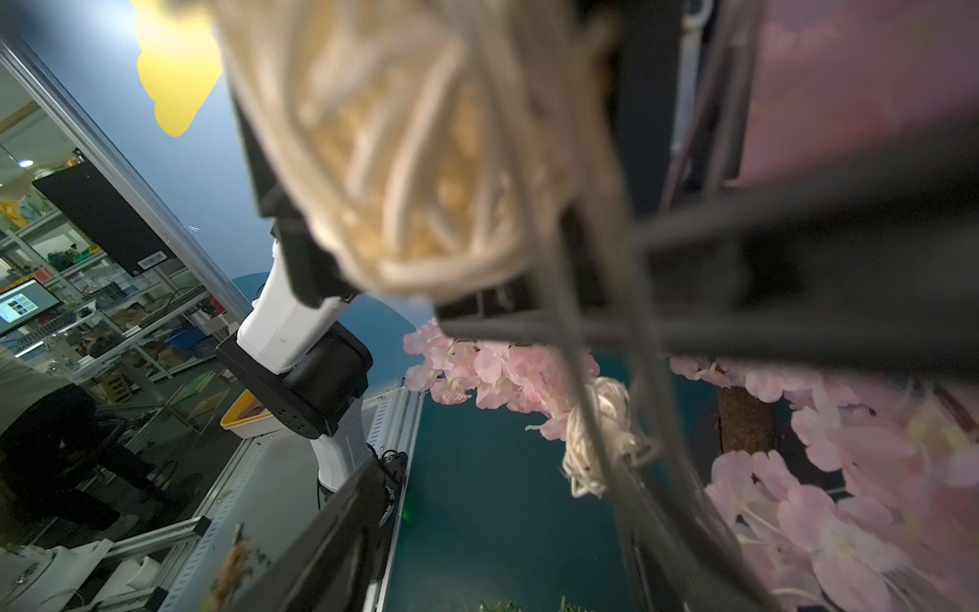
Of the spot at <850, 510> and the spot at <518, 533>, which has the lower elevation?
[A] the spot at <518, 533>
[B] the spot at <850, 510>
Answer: [A] the spot at <518, 533>
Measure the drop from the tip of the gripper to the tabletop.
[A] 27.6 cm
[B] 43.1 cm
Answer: [B] 43.1 cm
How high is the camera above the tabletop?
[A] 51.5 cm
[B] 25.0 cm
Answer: [A] 51.5 cm
